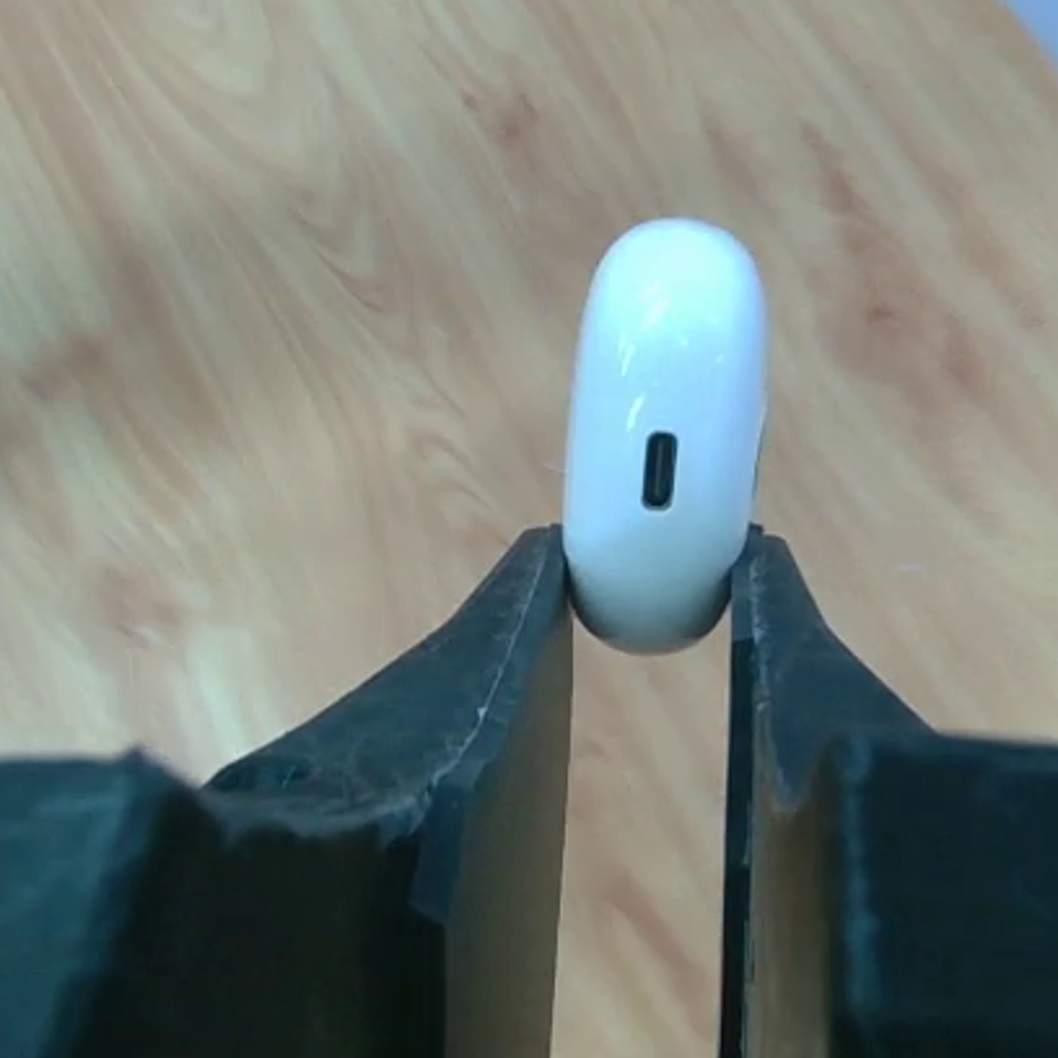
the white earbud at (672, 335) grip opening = 2 centimetres
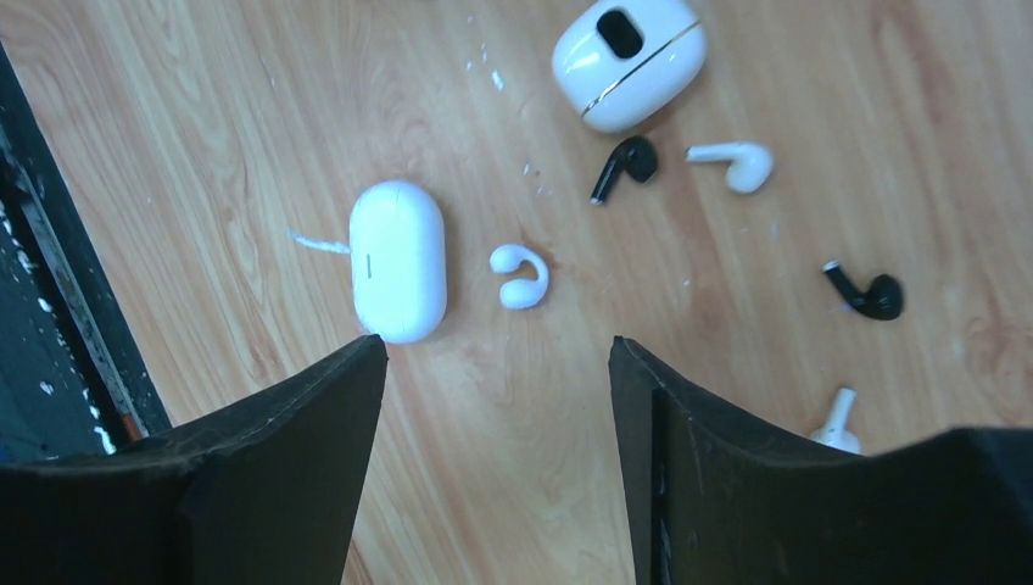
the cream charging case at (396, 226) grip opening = 4 centimetres
